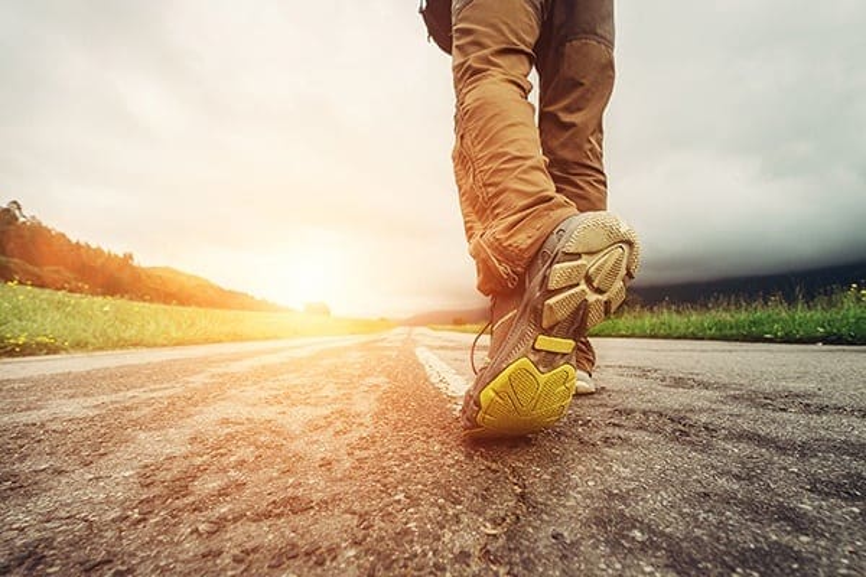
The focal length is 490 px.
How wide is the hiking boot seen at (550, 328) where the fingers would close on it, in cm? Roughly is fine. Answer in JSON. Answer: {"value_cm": 11}
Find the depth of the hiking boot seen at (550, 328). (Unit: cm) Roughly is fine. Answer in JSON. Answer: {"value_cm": 51}
